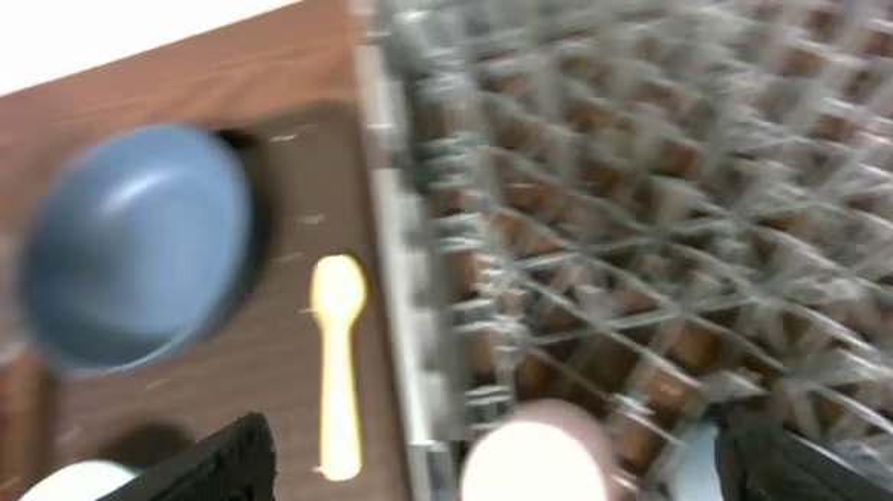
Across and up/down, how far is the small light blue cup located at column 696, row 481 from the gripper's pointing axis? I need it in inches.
The gripper should go 4.9 in right and 6.3 in down.
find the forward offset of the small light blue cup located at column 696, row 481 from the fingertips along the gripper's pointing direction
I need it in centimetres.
14.2 cm from the fingertips.
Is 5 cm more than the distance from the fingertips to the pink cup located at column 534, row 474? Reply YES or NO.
NO
